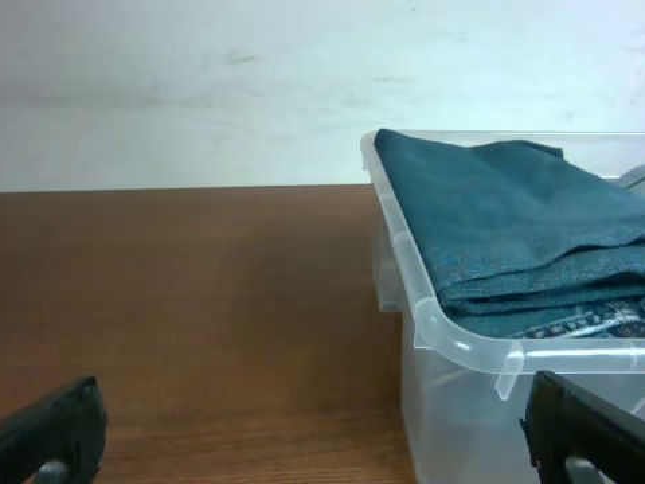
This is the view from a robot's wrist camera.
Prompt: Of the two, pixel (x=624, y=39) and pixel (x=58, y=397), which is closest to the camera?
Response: pixel (x=58, y=397)

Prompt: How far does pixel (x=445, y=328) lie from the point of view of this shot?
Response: about 0.170 metres

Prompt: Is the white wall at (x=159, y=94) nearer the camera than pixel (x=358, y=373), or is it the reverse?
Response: pixel (x=358, y=373)

